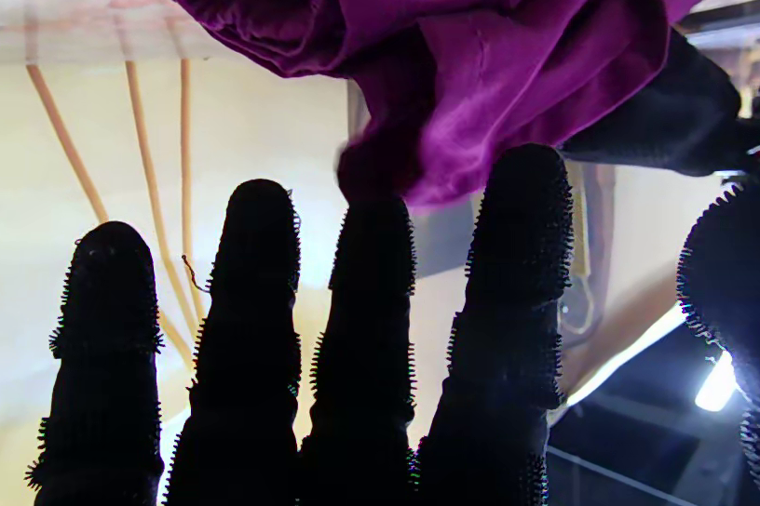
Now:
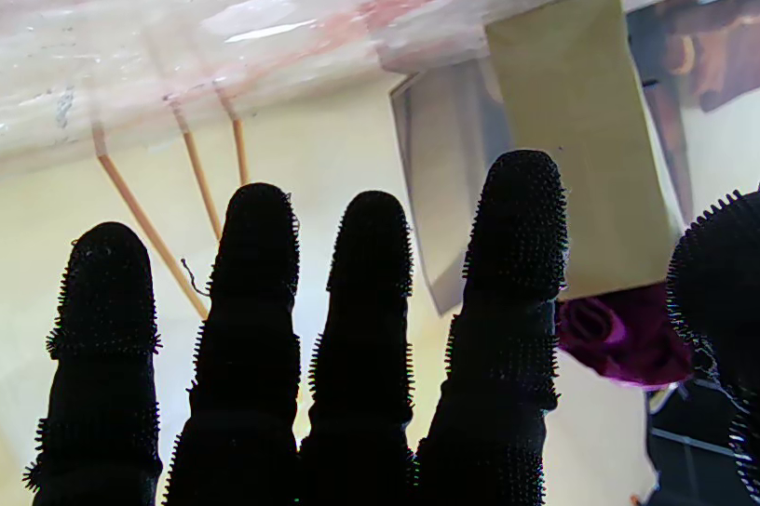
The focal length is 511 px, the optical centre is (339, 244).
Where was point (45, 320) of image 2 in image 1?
out of view
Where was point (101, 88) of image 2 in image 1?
out of view
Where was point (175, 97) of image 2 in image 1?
out of view
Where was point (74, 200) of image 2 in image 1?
out of view
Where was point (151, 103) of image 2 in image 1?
out of view
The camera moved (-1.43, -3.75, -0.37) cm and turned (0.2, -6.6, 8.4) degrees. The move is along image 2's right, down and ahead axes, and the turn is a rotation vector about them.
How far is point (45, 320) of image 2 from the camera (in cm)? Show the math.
In image 1: out of view, so can't triangulate
Depth ≈ 52.9 cm
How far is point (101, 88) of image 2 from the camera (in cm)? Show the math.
In image 1: out of view, so can't triangulate
Depth ≈ 24.2 cm
